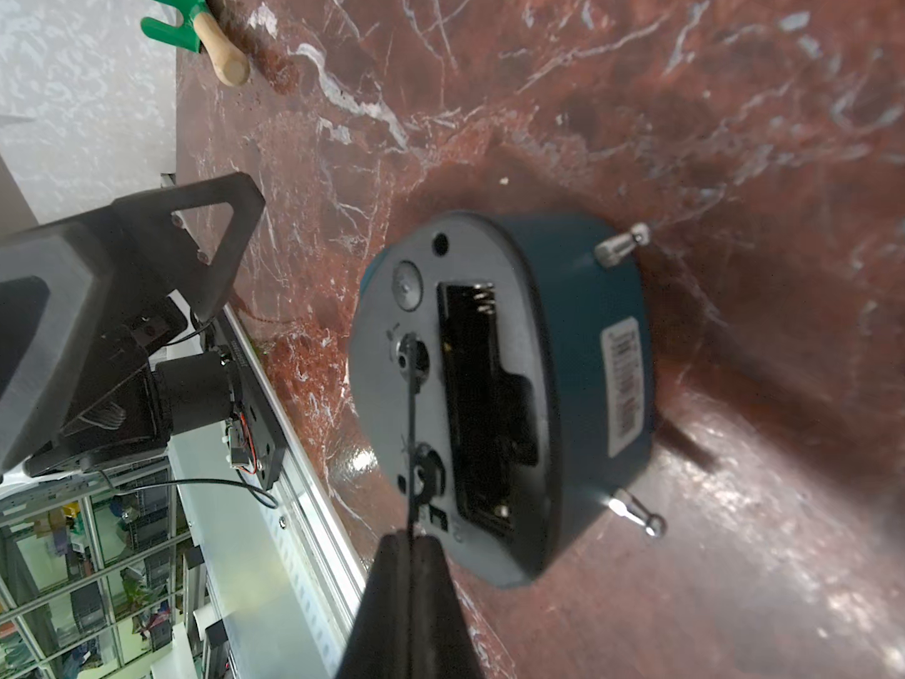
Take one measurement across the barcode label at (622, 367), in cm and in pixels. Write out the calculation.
True size: about 2.9 cm
Endpoints: (619, 322), (628, 443)
Size in pixels = sqrt((628 - 619)^2 + (443 - 322)^2) = 121 px
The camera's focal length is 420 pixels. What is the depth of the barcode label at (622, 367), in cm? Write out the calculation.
Distance = focal length * true size / size in pixels = 420 * 2.9 / 121 = 10.1 cm
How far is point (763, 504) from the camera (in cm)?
10.3
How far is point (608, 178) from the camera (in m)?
0.121
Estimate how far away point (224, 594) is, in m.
0.616
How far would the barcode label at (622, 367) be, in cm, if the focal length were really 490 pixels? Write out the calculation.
Distance = focal length * true size / size in pixels = 490 * 2.9 / 121 = 11.7 cm
